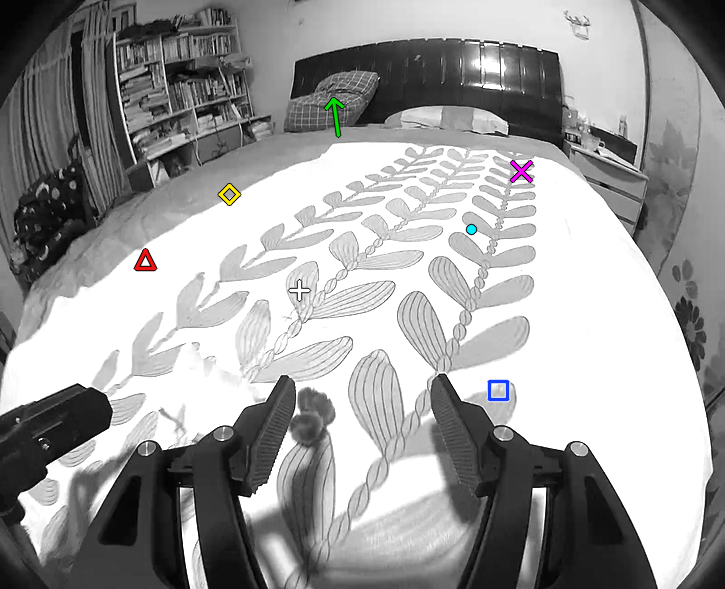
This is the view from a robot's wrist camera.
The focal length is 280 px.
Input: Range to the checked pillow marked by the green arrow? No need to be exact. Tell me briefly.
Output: Somewhere near 117cm.
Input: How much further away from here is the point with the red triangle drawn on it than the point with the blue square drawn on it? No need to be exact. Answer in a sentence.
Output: That's about 21cm.
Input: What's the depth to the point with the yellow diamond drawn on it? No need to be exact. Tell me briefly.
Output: About 55cm from the camera.
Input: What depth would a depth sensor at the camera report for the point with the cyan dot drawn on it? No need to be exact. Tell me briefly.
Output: Close to 31cm.
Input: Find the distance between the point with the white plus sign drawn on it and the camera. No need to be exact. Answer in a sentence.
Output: Its depth is about 25cm.
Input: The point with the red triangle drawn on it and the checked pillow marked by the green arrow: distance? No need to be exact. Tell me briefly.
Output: Around 134cm, point to point.
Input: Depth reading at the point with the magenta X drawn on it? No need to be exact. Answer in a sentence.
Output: I'd say 47cm.
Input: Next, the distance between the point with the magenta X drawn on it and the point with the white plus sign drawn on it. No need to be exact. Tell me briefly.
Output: Looks like 54cm.
